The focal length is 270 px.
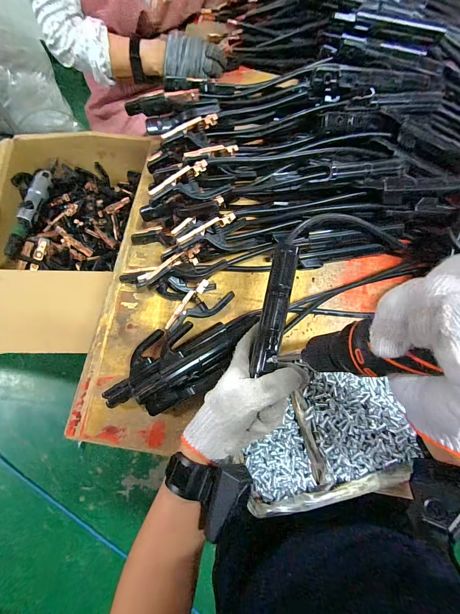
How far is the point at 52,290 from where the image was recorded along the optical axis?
24.03 inches

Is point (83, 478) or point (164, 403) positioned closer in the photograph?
point (164, 403)

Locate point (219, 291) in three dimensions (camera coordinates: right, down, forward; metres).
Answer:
(-0.019, -0.022, 0.444)

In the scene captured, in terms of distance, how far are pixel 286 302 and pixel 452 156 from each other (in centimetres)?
40.9

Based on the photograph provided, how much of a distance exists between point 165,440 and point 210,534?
141 mm

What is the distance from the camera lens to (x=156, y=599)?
23.4cm

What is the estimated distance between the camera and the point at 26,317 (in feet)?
1.90

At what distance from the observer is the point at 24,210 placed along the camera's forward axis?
23.58 inches

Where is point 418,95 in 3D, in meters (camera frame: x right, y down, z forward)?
(0.294, -0.328, 0.468)

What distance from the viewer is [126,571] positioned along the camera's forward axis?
0.814 feet

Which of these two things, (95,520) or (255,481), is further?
(95,520)

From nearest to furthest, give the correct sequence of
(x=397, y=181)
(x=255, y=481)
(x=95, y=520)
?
(x=255, y=481) → (x=397, y=181) → (x=95, y=520)

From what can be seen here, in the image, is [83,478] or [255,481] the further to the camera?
[83,478]

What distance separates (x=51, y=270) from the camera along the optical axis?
61.3 cm

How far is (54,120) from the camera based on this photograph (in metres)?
1.37

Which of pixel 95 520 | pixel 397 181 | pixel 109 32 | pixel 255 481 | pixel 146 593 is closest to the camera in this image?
pixel 146 593

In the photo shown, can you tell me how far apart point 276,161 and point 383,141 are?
0.17 m

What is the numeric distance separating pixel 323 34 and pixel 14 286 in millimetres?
781

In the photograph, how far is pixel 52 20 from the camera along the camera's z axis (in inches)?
20.12

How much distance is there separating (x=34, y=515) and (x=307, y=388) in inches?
51.26

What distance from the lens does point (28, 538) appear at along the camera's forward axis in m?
1.02

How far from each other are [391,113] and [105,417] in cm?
62.6

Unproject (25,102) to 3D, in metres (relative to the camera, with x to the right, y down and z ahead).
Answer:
(-0.991, -0.978, 1.322)
